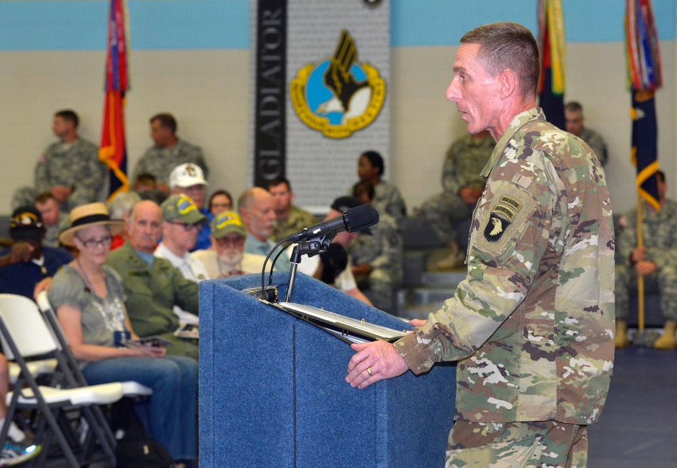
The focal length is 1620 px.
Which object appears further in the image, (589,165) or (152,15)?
(152,15)

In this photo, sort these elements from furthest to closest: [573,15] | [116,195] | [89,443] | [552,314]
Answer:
[573,15]
[116,195]
[89,443]
[552,314]

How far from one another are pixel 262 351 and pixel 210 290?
0.18 metres

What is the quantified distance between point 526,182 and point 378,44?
14394 mm

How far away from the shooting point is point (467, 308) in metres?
3.05

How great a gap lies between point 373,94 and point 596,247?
14320 millimetres

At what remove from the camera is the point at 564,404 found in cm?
314

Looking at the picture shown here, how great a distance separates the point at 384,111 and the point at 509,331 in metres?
14.3

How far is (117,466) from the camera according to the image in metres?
7.03

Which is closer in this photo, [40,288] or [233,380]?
[233,380]

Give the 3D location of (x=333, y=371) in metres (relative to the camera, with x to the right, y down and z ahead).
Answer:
(-0.01, 0.27, 3.15)

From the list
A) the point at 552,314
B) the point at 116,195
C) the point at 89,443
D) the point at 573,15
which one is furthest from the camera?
the point at 573,15

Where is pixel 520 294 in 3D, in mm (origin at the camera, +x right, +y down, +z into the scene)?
(339, 112, 3009)

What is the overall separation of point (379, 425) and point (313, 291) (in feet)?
1.96

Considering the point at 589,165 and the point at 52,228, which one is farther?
the point at 52,228

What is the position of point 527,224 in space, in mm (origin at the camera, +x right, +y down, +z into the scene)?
(353, -17, 3022)

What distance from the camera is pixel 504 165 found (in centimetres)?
315

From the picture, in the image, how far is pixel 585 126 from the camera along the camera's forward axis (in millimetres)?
16763

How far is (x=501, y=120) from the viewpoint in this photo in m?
3.34

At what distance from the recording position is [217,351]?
10.7 ft

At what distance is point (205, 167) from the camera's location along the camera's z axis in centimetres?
1746

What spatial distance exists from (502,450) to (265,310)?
0.54 metres

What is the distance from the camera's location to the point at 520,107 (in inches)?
131
